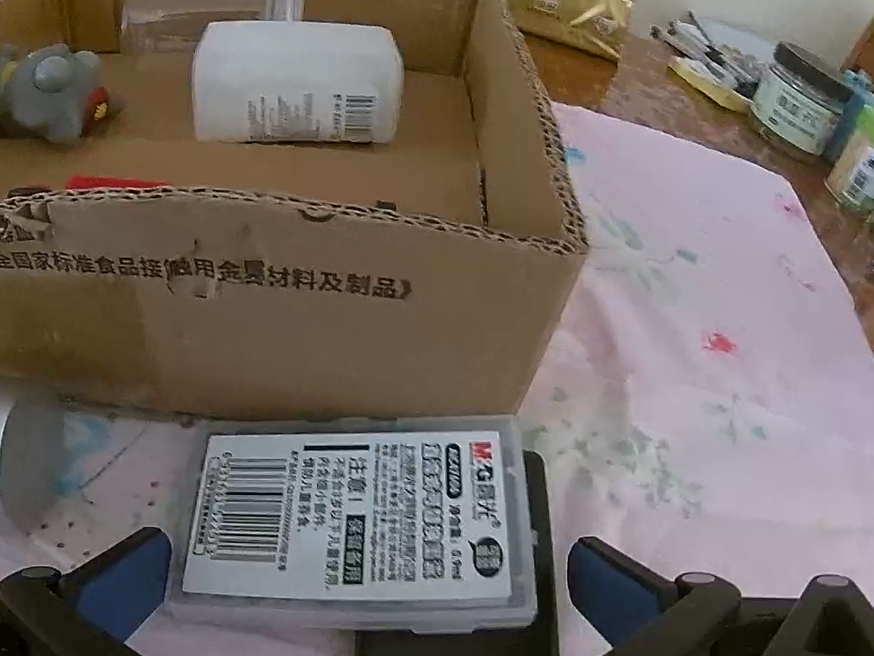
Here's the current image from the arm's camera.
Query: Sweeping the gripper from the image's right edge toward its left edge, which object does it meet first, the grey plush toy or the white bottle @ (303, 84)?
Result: the white bottle
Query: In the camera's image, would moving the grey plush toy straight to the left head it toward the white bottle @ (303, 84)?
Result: no
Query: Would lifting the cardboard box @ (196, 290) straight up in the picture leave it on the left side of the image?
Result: yes
